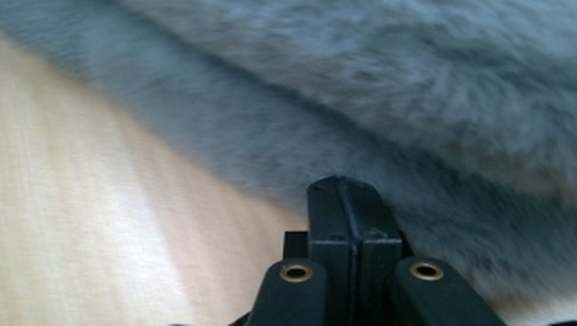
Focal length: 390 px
Q: I need to know if the surface at (x=104, y=159) is closer than 300 millimeters to the camera.
(1) Yes (2) No
A: (1) Yes
Q: I need to know if the surface at (x=105, y=141) is closer than 60 millimeters to the camera.
(1) No (2) Yes
A: (1) No
Q: I need to know if the surface at (x=195, y=255) is closer than 200 millimeters to the camera.
(1) Yes (2) No
A: (1) Yes
Q: I need to know if the surface at (x=170, y=243) is closer than 300 millimeters to the camera.
(1) No (2) Yes
A: (2) Yes
Q: I need to know if the surface at (x=214, y=163) is closer than 300 millimeters to the camera.
(1) Yes (2) No
A: (1) Yes
Q: I need to know if the surface at (x=159, y=70) is closer than 90 millimeters to the camera.
(1) No (2) Yes
A: (1) No
Q: Is the gap between the camera and the surface at (x=447, y=275) smaller than 32 millimeters?
(1) Yes (2) No
A: (2) No
